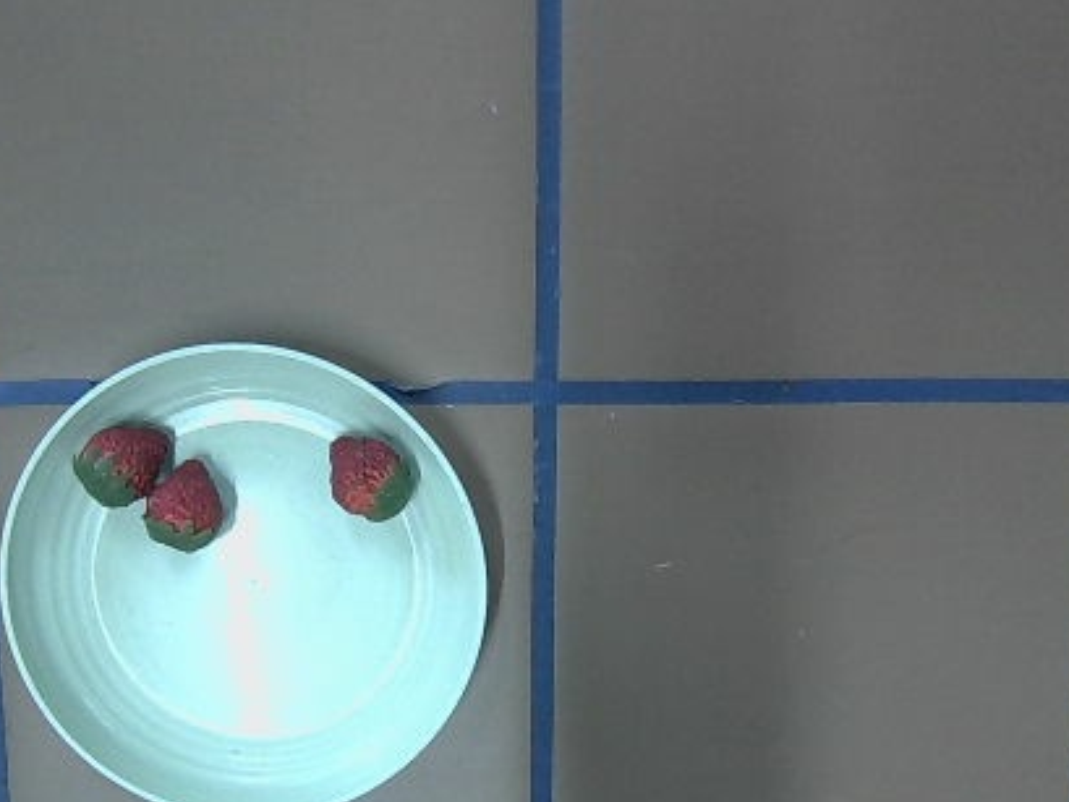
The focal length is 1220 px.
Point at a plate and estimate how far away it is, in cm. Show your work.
Position in the image: (257, 711)
Edges: (69, 408), (416, 756)
Size in pixels = sqrt((416 - 69)**2 + (756 - 408)**2) = 491 px
Actual size ~ 20.0 cm
Distance = focal length * actual size / size in pixels = 1220 * 20.0 / 491 = 49.7 cm
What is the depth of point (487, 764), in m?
0.537
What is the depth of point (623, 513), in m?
0.519
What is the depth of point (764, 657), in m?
0.530
